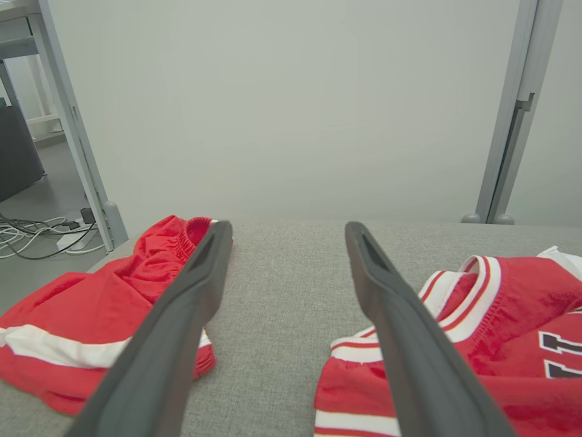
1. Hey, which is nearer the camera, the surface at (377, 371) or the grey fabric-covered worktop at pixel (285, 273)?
The surface at (377, 371).
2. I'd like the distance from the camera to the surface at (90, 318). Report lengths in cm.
Roughly 24.0cm.
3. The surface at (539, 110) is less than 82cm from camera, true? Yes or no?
Yes.
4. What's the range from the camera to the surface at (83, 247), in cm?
Roughly 113.6cm.
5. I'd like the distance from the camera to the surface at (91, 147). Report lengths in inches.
Roughly 31.9in.
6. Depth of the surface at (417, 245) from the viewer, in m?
Roughly 0.356m.
